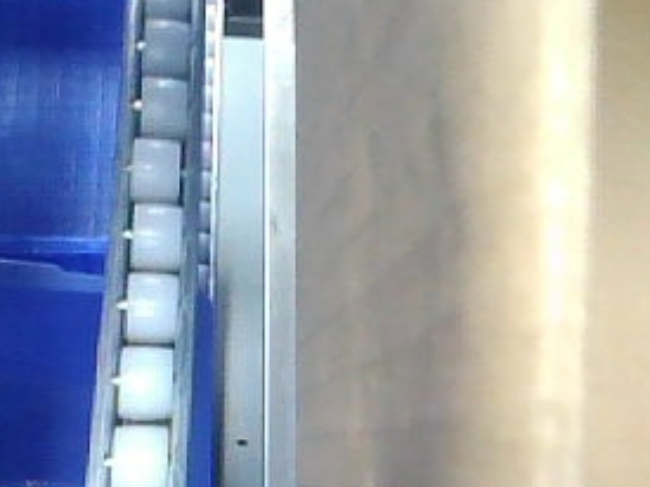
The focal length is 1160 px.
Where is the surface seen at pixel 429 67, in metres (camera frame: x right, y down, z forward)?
(0.009, -0.015, 0.098)

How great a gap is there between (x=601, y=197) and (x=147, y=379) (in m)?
0.239

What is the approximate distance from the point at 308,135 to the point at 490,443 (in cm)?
11.0

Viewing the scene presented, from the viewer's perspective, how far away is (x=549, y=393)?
0.081m

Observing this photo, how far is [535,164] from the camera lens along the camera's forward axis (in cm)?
8.2

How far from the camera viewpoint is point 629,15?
34.5 centimetres

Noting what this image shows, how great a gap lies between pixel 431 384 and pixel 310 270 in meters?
0.087

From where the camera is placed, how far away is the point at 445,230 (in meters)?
0.091

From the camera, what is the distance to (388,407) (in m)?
0.113

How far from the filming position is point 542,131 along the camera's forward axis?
0.270 feet

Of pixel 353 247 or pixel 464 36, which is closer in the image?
pixel 464 36

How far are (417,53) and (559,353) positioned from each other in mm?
34

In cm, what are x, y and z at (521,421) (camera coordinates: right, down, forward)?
(1.4, 1.3, 8.2)

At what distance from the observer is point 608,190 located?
33.7 centimetres

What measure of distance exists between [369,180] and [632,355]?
0.226m

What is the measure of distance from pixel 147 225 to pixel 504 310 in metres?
0.471

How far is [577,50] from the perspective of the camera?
0.082 meters

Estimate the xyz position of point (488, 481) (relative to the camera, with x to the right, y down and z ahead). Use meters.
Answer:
(0.012, 0.018, 0.084)

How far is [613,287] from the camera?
333 mm
